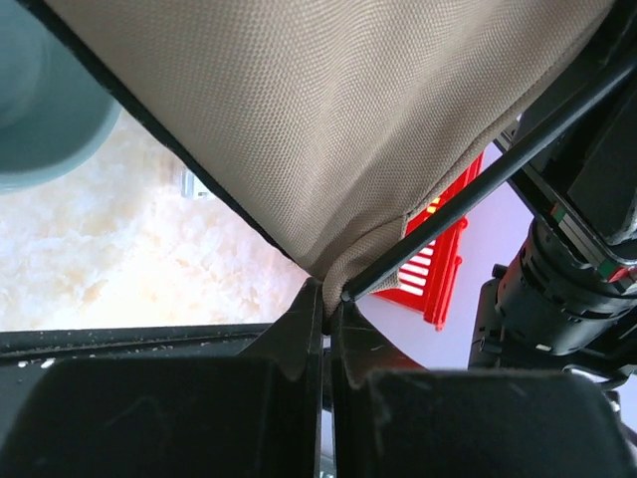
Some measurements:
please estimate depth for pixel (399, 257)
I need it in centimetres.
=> about 11.5 centimetres
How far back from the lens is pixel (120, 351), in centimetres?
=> about 34.2 centimetres
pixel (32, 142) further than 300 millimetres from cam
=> no
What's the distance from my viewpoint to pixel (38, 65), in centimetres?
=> about 22.6 centimetres
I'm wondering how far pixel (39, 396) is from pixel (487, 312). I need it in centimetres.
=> about 27.4 centimetres
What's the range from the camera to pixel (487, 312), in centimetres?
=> about 26.7 centimetres
